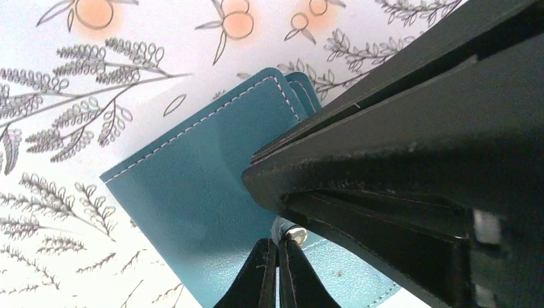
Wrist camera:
Between the point at [506, 262] and the point at [423, 294], the lens is nearest to the point at [506, 262].
The distance separating the point at [367, 278] and the point at [353, 66] is roughly 0.09 m.
The scene depth at the point at [315, 225] is 0.08 m.
In this image, the depth of the point at [145, 85] is roughly 0.10 m.
A straight line from the point at [145, 85] to the point at [315, 225] would be 0.08 m long.
